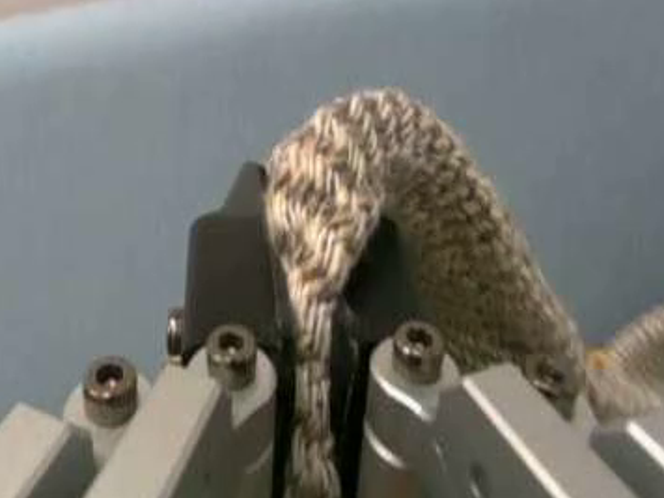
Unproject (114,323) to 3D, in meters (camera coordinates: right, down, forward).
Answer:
(-0.229, 0.060, 0.611)

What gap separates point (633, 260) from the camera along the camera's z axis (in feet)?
2.40

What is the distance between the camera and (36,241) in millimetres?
571

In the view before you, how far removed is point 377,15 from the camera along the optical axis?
23.60 inches

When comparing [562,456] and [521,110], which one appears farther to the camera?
[521,110]

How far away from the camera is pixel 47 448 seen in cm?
7.0

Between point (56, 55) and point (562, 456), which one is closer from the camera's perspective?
point (562, 456)

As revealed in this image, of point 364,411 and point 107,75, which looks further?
point 107,75

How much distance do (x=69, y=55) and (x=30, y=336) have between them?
22.5cm

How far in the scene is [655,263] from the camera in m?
0.74

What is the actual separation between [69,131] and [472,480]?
1.817 ft

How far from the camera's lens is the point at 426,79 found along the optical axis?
62.5 cm

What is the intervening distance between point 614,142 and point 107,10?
0.53 meters

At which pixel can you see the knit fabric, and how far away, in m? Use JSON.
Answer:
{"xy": [349, 226], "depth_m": 0.111}

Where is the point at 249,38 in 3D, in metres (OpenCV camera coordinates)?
(-0.081, -0.153, 0.576)

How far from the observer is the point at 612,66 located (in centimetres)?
66.7

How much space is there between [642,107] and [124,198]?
53.9 cm

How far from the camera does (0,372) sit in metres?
0.59
